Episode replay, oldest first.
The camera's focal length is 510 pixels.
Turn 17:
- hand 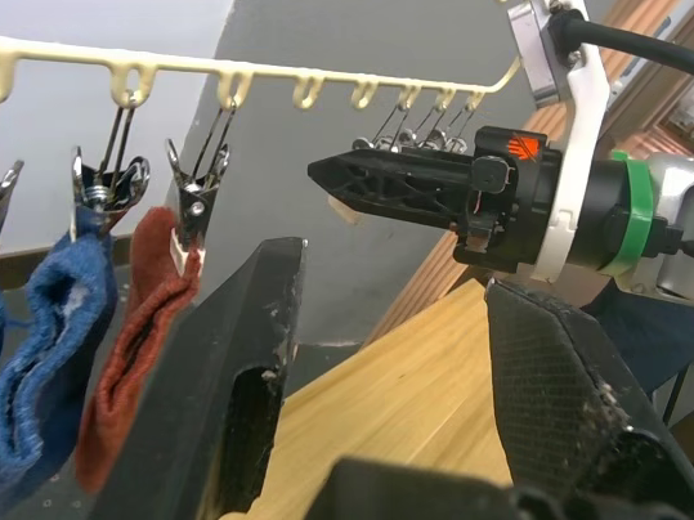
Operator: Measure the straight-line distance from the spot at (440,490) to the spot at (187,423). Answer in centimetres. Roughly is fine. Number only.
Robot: 3
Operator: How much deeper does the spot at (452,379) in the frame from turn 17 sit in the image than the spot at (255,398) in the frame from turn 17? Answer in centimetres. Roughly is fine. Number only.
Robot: 38
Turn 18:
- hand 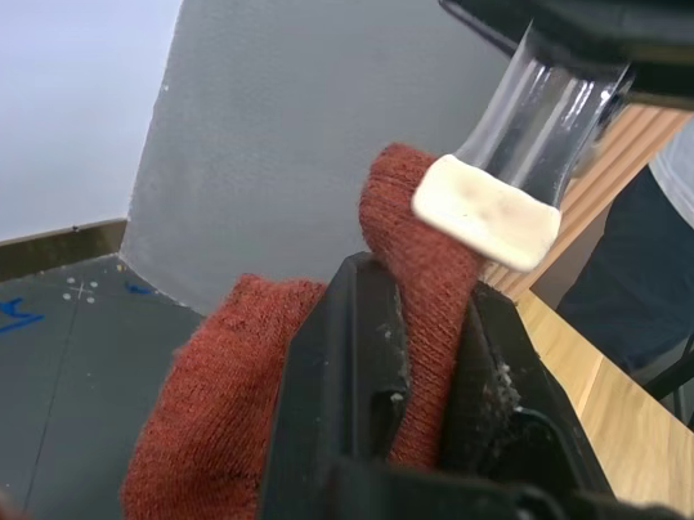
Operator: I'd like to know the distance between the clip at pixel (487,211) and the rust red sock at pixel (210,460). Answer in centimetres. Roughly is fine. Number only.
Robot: 6
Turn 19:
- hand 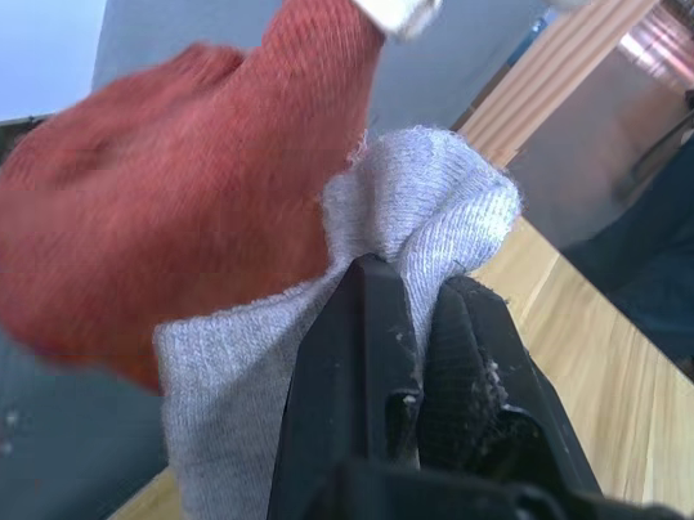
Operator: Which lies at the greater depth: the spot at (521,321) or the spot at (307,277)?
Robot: spot at (521,321)
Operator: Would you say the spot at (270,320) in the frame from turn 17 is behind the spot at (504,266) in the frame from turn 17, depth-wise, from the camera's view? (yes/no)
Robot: No
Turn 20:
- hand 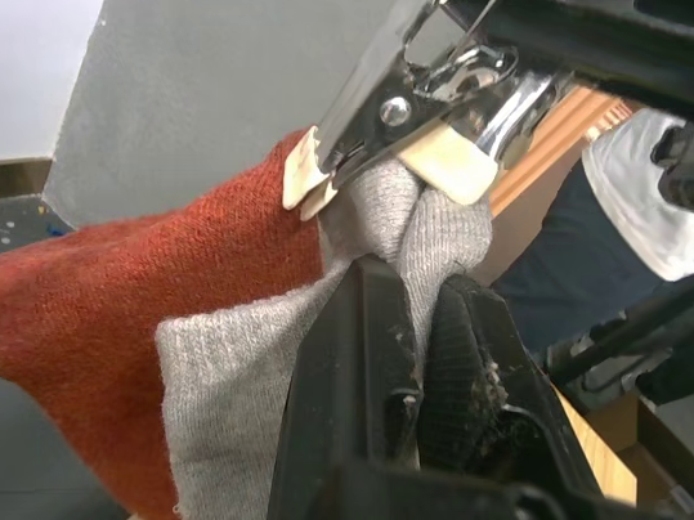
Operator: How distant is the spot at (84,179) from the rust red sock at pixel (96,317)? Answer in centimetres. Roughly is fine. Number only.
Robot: 87
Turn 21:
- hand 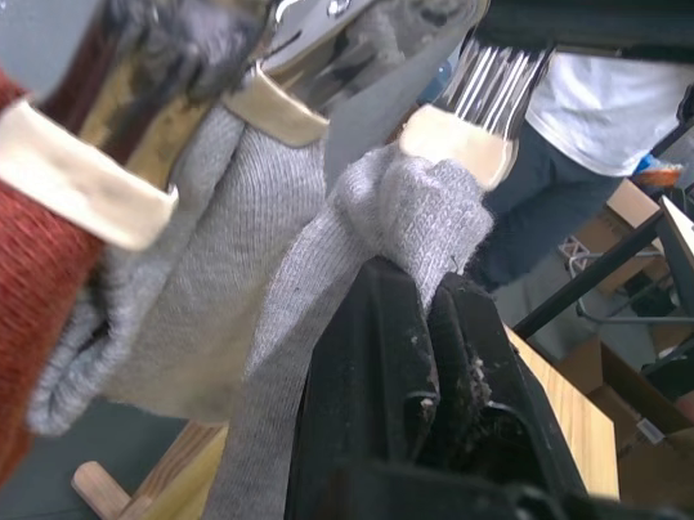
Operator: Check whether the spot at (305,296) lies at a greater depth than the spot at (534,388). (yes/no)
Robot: Yes
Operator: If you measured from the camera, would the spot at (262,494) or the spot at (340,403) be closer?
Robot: spot at (340,403)
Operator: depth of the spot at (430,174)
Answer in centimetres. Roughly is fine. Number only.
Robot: 9
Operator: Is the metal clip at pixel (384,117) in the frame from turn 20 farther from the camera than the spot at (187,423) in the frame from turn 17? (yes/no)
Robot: Yes
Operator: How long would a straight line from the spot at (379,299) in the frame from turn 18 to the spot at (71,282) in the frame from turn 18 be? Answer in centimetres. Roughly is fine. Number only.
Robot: 98
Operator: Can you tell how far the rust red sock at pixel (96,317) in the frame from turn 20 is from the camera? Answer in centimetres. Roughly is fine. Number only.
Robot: 12
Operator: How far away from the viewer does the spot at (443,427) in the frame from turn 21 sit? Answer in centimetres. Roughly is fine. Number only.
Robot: 7
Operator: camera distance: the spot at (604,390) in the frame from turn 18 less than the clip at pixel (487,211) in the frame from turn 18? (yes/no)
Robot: No
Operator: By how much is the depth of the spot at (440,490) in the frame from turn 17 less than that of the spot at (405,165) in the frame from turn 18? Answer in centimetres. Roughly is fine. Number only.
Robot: 4
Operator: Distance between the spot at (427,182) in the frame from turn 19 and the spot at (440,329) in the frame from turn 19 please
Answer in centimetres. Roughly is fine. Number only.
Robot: 3
